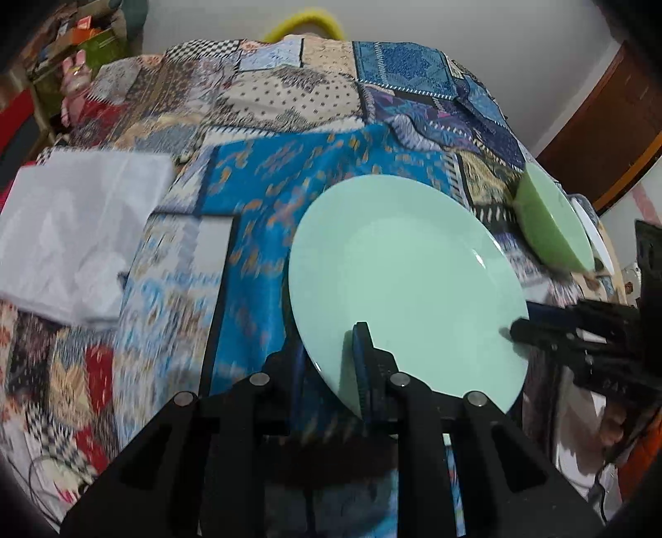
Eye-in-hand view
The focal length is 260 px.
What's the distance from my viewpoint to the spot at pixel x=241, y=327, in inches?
5.3 in
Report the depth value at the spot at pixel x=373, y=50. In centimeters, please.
48.3 cm
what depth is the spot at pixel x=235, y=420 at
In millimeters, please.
59 mm
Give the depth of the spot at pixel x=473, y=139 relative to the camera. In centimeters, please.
31.3 cm
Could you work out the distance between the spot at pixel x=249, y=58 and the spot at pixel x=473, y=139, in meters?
0.460 m
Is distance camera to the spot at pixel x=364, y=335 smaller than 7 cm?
No
